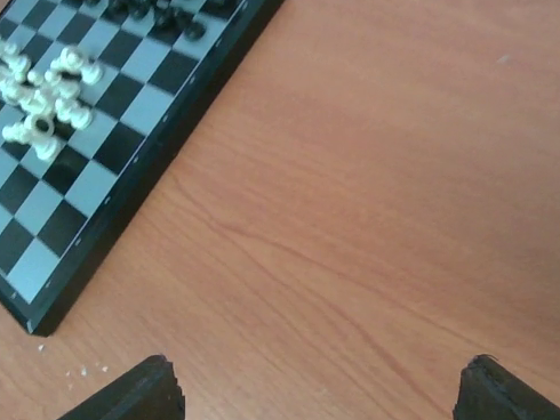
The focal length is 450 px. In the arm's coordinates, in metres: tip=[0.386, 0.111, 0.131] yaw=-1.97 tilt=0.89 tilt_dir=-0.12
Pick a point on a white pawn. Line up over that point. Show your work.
White pawn: pixel (72, 113)
Where the gripper would land: (405, 395)
Offset right in the picture ≈ -0.214 m
Offset up in the picture ≈ 0.181 m
Picture right, in the arm's axes = (cos(yaw), sin(yaw)) = (cos(-1.97), sin(-1.97)) = (-0.389, -0.921)
Picture up, in the arm's axes = (-sin(yaw), cos(yaw)) = (0.921, -0.389)
Move = offset right × picture right + offset up × picture up = -0.214 × (-0.389, -0.921) + 0.181 × (0.921, -0.389) = (0.250, 0.127) m
Goal = tip + move = (0.386, 0.111) + (0.250, 0.127) = (0.636, 0.238) m
Length of the move = √(0.250² + 0.127²) = 0.280 m
Lined up before the move (within 0.02 m)? 0.280 ≥ 0.02, so no
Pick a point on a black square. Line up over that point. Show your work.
Black square: pixel (66, 219)
Where the gripper would land: (405, 395)
Offset right in the picture ≈ -0.211 m
Offset up in the picture ≈ 0.105 m
Picture right, in the arm's axes = (cos(yaw), sin(yaw)) = (cos(-1.97), sin(-1.97)) = (-0.389, -0.921)
Picture up, in the arm's axes = (-sin(yaw), cos(yaw)) = (0.921, -0.389)
Move = offset right × picture right + offset up × picture up = -0.211 × (-0.389, -0.921) + 0.105 × (0.921, -0.389) = (0.179, 0.153) m
Goal = tip + move = (0.386, 0.111) + (0.179, 0.153) = (0.565, 0.264) m
Length of the move = √(0.179² + 0.153²) = 0.235 m
Lined up before the move (within 0.02 m)? 0.235 ≥ 0.02, so no
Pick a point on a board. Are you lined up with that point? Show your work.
Board: pixel (33, 225)
Where the gripper would land: (405, 395)
Offset right in the picture ≈ -0.241 m
Offset up in the picture ≈ 0.105 m
Picture right, in the arm's axes = (cos(yaw), sin(yaw)) = (cos(-1.97), sin(-1.97)) = (-0.389, -0.921)
Picture up, in the arm's axes = (-sin(yaw), cos(yaw)) = (0.921, -0.389)
Move = offset right × picture right + offset up × picture up = -0.241 × (-0.389, -0.921) + 0.105 × (0.921, -0.389) = (0.190, 0.181) m
Goal = tip + move = (0.386, 0.111) + (0.190, 0.181) = (0.576, 0.292) m
Length of the move = √(0.190² + 0.181²) = 0.262 m
Lined up (within 0.02 m)? 0.262 ≥ 0.02, so no
